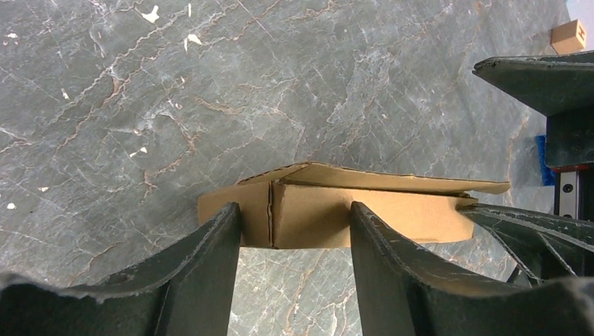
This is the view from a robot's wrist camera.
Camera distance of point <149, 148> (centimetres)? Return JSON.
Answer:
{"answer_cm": 18.6}
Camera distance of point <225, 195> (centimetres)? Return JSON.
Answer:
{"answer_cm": 16.4}
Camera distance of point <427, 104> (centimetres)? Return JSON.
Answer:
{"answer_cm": 31.8}
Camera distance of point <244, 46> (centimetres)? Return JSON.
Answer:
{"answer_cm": 22.2}
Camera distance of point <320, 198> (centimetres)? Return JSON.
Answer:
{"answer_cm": 13.9}
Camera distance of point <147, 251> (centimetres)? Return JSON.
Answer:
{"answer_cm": 18.1}
